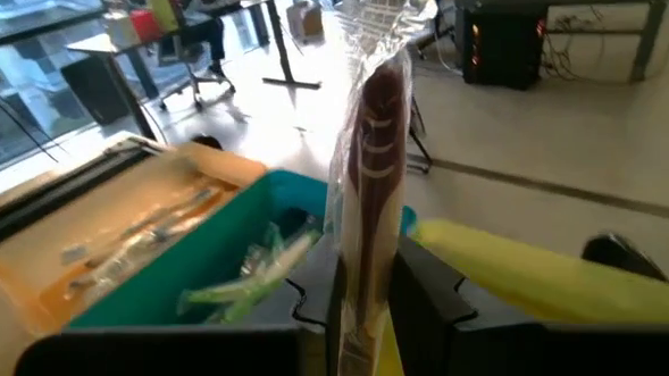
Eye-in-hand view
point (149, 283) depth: 1.1 ft
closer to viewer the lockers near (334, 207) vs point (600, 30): can't see any lockers
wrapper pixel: (361, 276)
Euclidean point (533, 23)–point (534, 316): 8.2 ft
